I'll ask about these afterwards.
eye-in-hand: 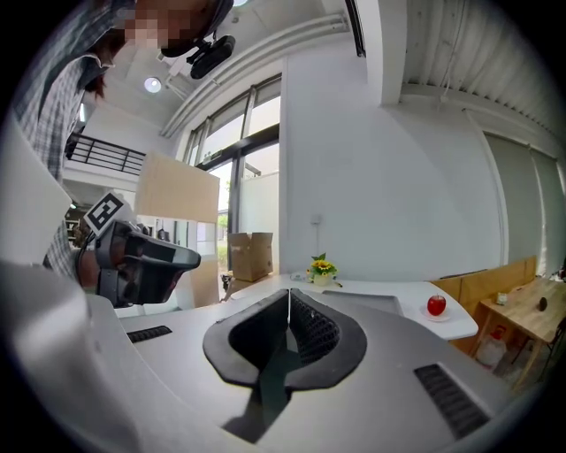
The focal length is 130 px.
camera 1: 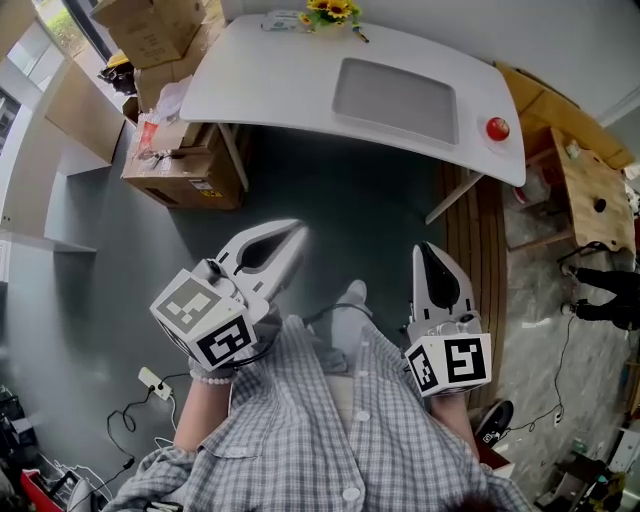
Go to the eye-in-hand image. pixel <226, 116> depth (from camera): 2.73 m
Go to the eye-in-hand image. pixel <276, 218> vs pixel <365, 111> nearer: pixel <365, 111>
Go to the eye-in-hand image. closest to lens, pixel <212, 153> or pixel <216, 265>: pixel <216, 265>
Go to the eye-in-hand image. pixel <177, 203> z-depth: 1.26 m
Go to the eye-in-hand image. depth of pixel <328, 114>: 1.15 m
